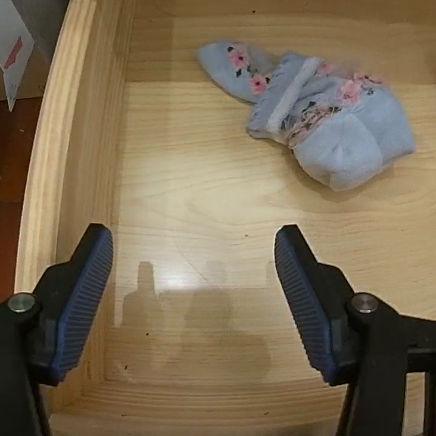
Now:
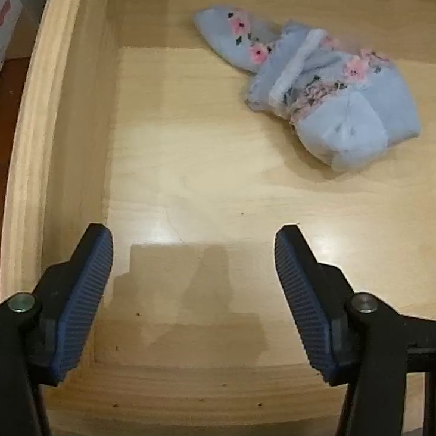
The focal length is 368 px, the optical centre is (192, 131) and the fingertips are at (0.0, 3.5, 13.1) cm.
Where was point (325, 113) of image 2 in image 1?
[321, 135]
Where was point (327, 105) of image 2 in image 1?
[323, 127]
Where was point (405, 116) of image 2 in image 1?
[399, 134]
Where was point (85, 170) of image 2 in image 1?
[95, 195]
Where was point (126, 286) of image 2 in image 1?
[135, 306]
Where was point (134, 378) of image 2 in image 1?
[143, 393]
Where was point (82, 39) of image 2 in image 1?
[91, 73]
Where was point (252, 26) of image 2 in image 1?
[252, 58]
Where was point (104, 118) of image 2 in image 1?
[112, 147]
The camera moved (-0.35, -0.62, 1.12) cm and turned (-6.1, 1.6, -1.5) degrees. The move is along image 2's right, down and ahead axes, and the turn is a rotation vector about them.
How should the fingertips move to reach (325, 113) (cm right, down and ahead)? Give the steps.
Same point in image 1: (321, 135)
Lens distortion: small
Without the rotation = (321, 135) rotated by (6.1, -1.6, 1.5) degrees = (310, 99)
Shift in x = 310 - 325 = -15 px
Pixels from centre = 310 - 192 = 118 px
Depth = (focal length * move right - pixels from centre * move ahead) / shift = (368 * (-0.35) - 118 * 1.12) / (-15) = (-128.8 - 132.16) / (-15) = -260.96 / (-15) = 17.4 cm
Right of the camera ~ 6.6 cm
Down from the camera ~ -0.9 cm
Offset = (right, down, depth) - fingertips = (6.6, -0.9, 17.4) - (0.0, 3.5, 13.1) = (6.6, -4.4, 4.3) cm
Between the fingers? no
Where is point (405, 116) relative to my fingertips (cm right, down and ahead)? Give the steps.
Same point in image 1: (399, 134)
Lens distortion: too large to triangulate
Depth by eye ~ 16.4 cm
Right of the camera ~ 10.9 cm
Down from the camera ~ -0.8 cm
Offset = (right, down, depth) - fingertips = (10.9, -0.8, 16.4) - (0.0, 3.5, 13.1) = (10.9, -4.3, 3.3) cm
Between the fingers? no
